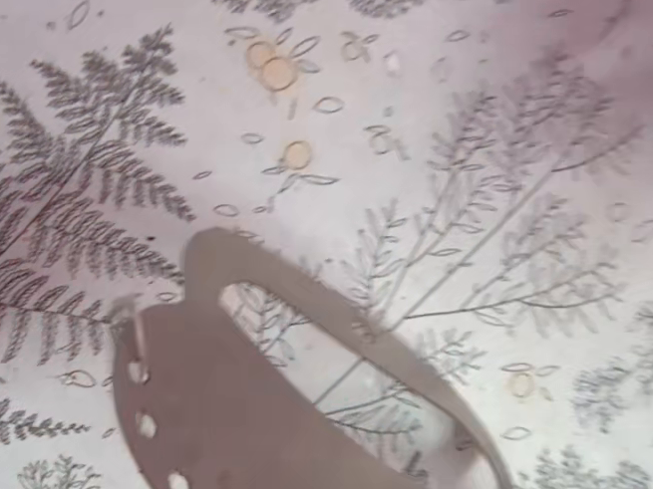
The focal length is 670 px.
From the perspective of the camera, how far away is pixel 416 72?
0.213 metres

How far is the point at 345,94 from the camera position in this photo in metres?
0.207

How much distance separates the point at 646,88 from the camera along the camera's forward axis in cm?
23.1

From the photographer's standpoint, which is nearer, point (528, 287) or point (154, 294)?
point (154, 294)

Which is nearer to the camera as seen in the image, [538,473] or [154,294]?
[154,294]

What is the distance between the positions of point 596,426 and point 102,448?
0.503 ft

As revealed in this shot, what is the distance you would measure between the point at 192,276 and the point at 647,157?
155 mm

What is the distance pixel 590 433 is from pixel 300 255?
0.108 m

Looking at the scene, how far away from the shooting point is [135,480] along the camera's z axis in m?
0.188

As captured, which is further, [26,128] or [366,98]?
[366,98]

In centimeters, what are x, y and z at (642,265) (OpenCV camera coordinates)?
(10.3, 0.7, 22.8)

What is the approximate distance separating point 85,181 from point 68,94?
24 millimetres

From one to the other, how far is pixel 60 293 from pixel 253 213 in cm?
5.9

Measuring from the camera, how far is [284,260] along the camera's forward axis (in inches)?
7.90

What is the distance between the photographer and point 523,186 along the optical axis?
0.720 ft

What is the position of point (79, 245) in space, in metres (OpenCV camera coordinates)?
(-0.072, 0.000, 0.187)

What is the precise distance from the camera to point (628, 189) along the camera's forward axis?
8.98 inches

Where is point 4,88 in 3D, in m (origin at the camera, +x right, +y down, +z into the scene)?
(-0.093, -0.042, 0.184)

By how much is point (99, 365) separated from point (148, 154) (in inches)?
2.28

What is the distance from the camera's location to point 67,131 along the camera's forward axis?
0.188 m

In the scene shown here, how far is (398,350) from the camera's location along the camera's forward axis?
0.207 m
